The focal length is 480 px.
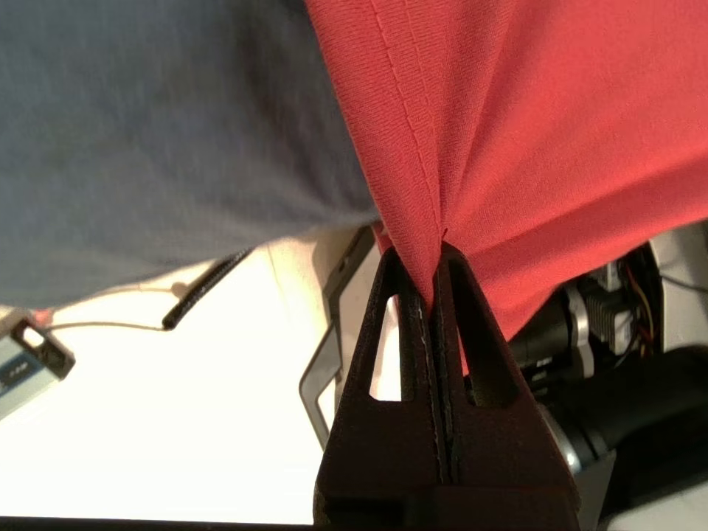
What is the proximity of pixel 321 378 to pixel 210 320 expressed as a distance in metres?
0.276

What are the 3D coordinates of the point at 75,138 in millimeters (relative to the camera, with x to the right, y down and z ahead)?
(-71, -33, 127)

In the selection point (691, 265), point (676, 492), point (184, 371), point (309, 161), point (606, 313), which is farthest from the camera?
point (184, 371)

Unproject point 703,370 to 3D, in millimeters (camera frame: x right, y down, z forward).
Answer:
(286, 86, 377)

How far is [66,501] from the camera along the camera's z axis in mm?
863

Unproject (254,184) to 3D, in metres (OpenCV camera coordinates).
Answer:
(-0.031, -0.025, 0.152)

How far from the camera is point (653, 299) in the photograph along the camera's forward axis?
596 mm

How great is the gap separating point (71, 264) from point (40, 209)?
0.111 feet

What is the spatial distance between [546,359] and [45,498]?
2.859ft

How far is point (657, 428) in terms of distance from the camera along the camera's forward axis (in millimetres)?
337

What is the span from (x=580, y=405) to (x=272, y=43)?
1.230 feet

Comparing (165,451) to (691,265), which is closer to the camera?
(691,265)

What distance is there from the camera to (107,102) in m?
0.122

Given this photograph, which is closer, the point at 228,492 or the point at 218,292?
the point at 218,292

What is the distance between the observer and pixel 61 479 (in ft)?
2.749

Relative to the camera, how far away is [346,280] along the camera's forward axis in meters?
0.528

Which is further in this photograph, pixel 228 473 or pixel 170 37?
pixel 228 473

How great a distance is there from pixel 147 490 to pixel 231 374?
0.952ft

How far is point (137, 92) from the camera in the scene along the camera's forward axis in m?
0.122

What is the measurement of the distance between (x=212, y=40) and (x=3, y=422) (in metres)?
0.897

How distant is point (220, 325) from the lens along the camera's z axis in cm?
77.5

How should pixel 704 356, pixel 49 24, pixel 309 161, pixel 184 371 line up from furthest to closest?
pixel 184 371
pixel 704 356
pixel 309 161
pixel 49 24

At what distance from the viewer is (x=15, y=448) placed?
795 mm
